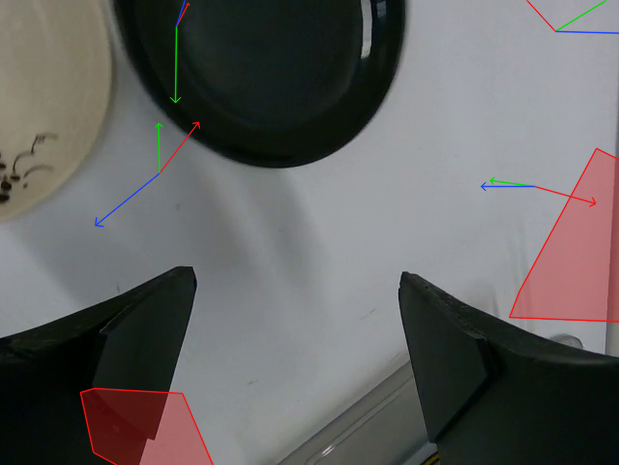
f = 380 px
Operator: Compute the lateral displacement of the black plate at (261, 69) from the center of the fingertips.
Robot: Compared with the fingertips, the black plate at (261, 69) sits off to the side by 0.8 in to the left.
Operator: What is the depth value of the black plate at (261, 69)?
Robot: Along the camera's viewing axis, the black plate at (261, 69) is 7.9 in out.
